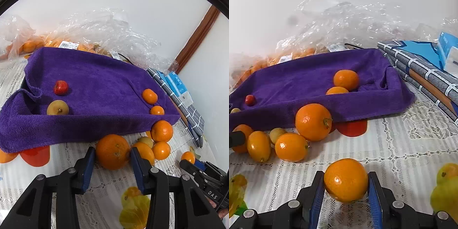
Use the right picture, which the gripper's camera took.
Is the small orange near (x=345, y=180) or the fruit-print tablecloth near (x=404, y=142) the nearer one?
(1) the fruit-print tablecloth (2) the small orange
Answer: 2
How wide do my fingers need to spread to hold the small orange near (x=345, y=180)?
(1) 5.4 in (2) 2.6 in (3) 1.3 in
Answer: 3
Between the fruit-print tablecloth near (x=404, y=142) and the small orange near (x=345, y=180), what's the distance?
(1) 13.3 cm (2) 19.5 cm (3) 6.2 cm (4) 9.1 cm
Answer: 4
